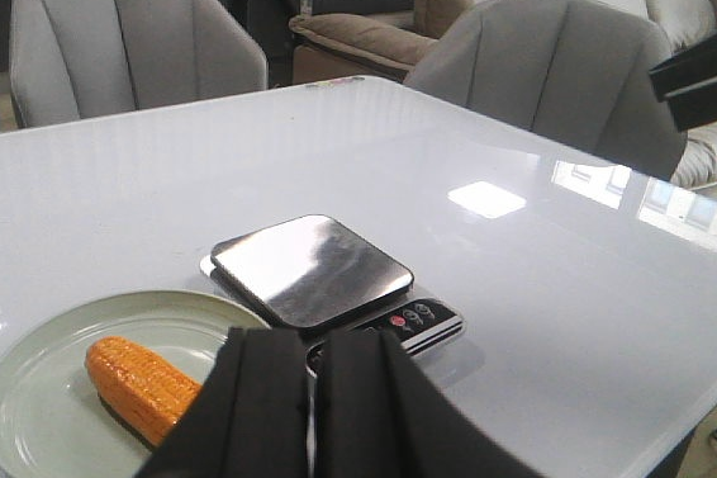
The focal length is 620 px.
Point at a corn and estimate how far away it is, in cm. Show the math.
Position in the image: (139, 388)
Edge pixels: (111, 412), (158, 354)
Apparent span = √((158 − 111)² + (412 − 354)²) = 75 px
True span ≈ 4.7 cm
Distance from the camera = focal length × true span ÷ apparent span = 620 × 4.7 ÷ 75 = 38.9 cm
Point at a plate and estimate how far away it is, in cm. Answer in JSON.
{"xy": [37, 426], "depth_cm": 39.8}
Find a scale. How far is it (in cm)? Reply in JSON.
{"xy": [312, 271], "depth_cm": 52.6}
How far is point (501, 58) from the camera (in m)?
1.171
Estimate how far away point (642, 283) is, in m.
0.618
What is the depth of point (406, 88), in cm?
115.0
